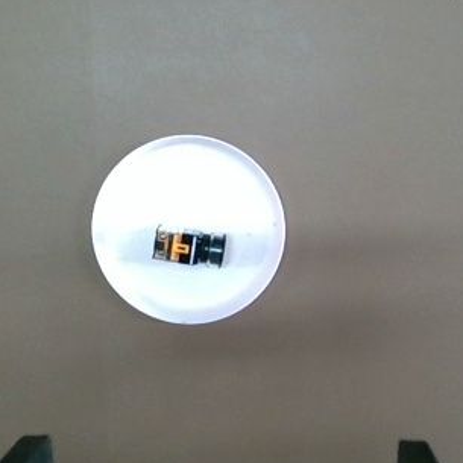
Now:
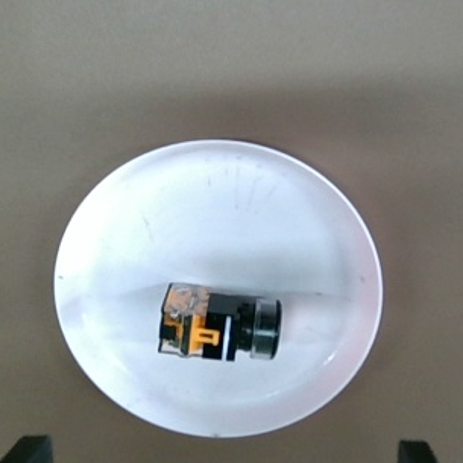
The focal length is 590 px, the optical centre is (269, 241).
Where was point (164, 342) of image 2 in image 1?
[156, 252]
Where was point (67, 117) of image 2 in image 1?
[107, 123]
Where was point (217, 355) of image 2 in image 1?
[187, 262]
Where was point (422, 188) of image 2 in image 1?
[308, 171]
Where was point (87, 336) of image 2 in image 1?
[107, 255]
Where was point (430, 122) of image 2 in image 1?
[311, 133]
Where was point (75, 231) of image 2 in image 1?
[107, 187]
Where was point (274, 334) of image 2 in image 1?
[220, 251]
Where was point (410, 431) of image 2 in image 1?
[308, 331]
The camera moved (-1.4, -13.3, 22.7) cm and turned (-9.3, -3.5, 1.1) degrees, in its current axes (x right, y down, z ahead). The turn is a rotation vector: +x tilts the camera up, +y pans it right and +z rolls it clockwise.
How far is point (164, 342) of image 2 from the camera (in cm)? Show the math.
Match in image 1: (156, 252)
Lens distortion: small
With the camera's turn undone = (156, 252) rotated by (9.3, 3.5, -1.1) degrees = (191, 158)
Disparity in y = 158 - 342 = -184 px
Pixels from centre = 158 - 241 = -83 px
Depth = (focal length * move down - pixels from centre * move ahead) / disparity = (590 * (-13.3) - (-83) * 22.7) / (-184) = (-7847 - (-1884.1)) / (-184) = -5962.9 / (-184) = 32.4 cm
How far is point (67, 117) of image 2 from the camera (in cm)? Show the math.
Match in image 1: (107, 123)
Lens distortion: small
With the camera's turn undone = (107, 123) rotated by (9.3, 3.5, -1.1) degrees = (135, 25)
Disparity in y = 25 - 117 = -92 px
Pixels from centre = 25 - 241 = -216 px
Depth = (focal length * move down - pixels from centre * move ahead) / disparity = (590 * (-13.3) - (-216) * 22.7) / (-92) = (-7847 - (-4903.2)) / (-92) = -2943.8 / (-92) = 32.0 cm
